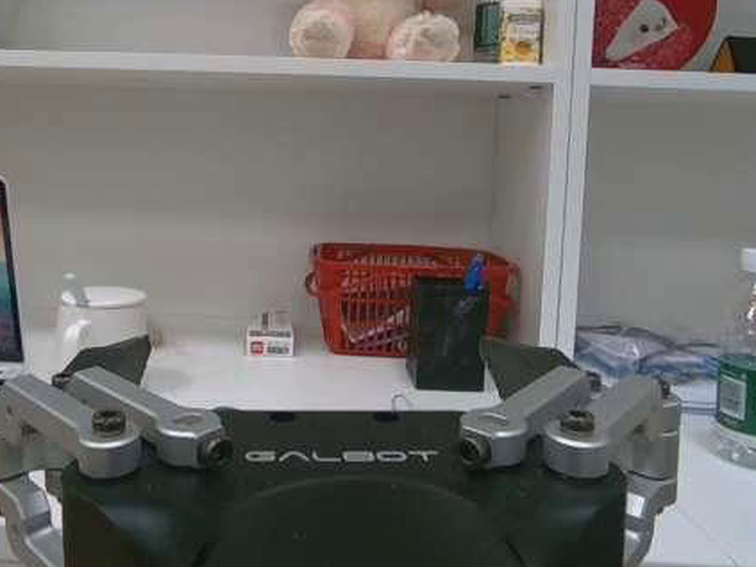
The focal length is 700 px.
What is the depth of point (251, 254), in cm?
100.4
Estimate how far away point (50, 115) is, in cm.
100.5
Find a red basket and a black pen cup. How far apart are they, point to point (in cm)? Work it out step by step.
Red basket: at (392, 290), depth ≈ 82.0 cm
Black pen cup: at (445, 331), depth ≈ 72.5 cm
Offset across the image ≈ 5.0 cm
Depth offset = 82.0 − 72.5 = 9.5 cm
Total distance = √(offset across the image² + depth offset²) = √(5.0² + 9.5²) = 10.7 cm
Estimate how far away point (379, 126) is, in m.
0.985
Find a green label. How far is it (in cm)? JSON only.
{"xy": [753, 365], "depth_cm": 55.6}
